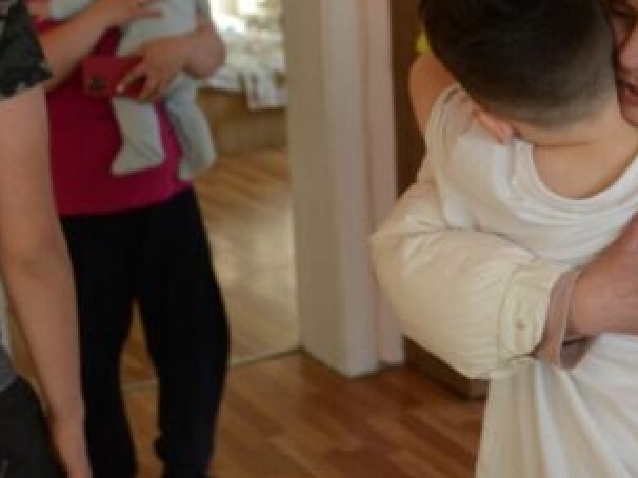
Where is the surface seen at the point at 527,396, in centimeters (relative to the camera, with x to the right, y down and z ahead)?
(19, 14, 119)

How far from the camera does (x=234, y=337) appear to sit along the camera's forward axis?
13.4ft

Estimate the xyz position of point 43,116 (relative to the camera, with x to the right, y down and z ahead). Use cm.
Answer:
(-28, -13, 142)

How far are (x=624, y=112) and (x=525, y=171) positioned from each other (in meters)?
0.11

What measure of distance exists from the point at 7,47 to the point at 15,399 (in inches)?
15.1

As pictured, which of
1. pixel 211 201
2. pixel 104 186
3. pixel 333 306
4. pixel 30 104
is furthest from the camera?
pixel 211 201

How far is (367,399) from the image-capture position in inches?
141

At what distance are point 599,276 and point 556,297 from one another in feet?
0.13

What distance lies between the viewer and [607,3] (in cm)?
110

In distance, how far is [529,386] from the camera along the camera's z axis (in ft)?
3.88

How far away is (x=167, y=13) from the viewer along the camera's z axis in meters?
2.64

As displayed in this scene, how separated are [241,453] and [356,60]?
106 cm

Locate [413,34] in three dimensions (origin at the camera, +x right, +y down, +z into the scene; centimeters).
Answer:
(25, -53, 345)

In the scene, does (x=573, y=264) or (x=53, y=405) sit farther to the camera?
(x=53, y=405)

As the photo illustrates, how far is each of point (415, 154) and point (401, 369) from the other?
64 centimetres

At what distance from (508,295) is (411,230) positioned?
0.12 metres

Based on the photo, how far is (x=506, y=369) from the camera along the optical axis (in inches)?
43.3

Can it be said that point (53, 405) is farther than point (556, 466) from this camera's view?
Yes

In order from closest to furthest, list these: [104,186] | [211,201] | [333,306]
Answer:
1. [104,186]
2. [333,306]
3. [211,201]

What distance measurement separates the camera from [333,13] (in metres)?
3.48

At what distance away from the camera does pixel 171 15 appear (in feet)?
8.71

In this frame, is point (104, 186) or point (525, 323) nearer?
point (525, 323)

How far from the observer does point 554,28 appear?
98cm
